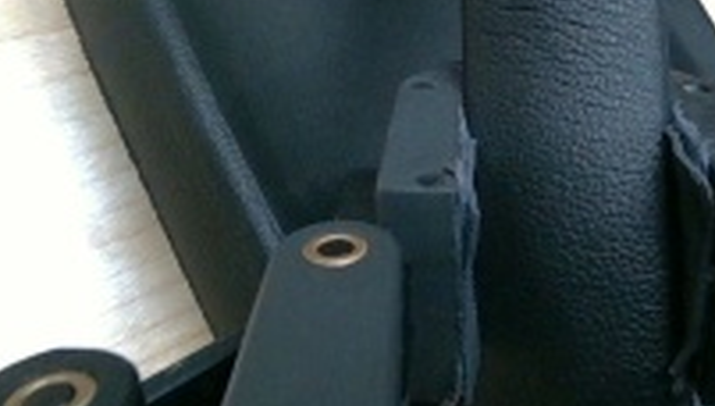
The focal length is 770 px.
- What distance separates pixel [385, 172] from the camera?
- About 8.0 cm.
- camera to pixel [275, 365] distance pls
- About 6.2 cm.
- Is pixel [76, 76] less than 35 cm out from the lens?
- Yes.
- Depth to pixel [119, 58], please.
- About 10.4 cm.
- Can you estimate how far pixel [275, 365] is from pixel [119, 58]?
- About 5.7 cm.
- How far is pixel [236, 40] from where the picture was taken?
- About 11.6 cm.
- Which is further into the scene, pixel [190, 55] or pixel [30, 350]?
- Pixel [30, 350].
